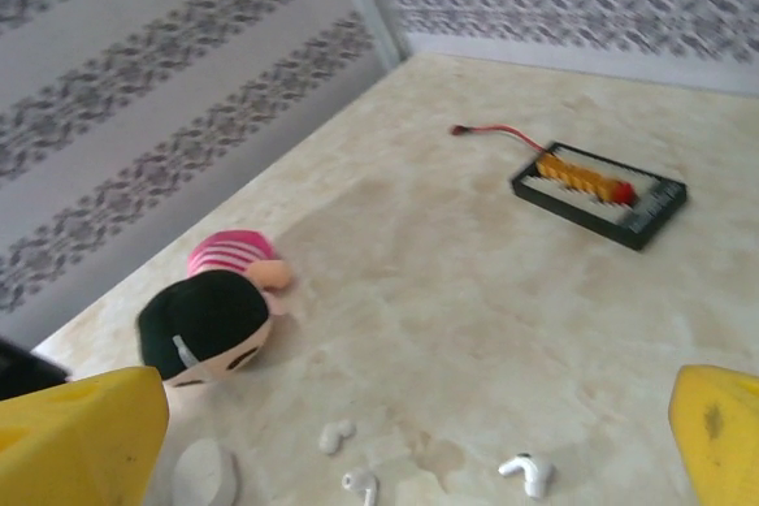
> If I push the soft plush toy from its left side, will it move away from the centre or toward the centre of the photo?
A. away from the centre
B. toward the centre
B
> For the earbuds located at (527, 474) to come early in a sideways sweep across the picture, which side should the sweep start on, left or right?
A. right
B. left
A
> If the camera had to face away from the soft plush toy, which way would it rotate, right or left?
A. right
B. left
A
